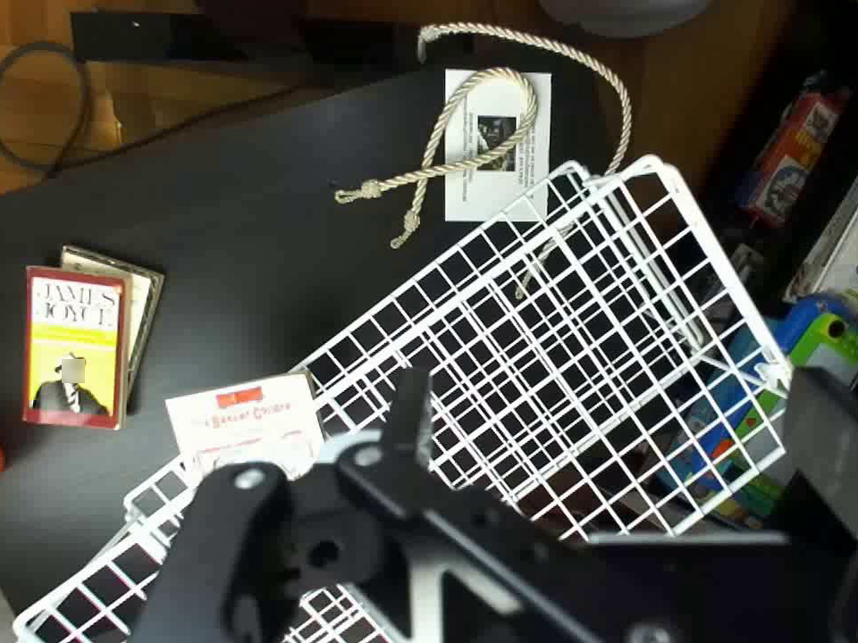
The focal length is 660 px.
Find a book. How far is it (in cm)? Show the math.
Pixel: (78, 304)
Opposite edges: (72, 425), (78, 272)
Size in pixels = √((78 − 72)² + (425 − 272)²) = 153 px
Real size ≈ 17.9 cm
Distance = focal length × real size ÷ size in pixels = 660 × 17.9 ÷ 153 = 77.2 cm
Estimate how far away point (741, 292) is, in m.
0.47
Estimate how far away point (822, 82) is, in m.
1.20
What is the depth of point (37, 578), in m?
0.83
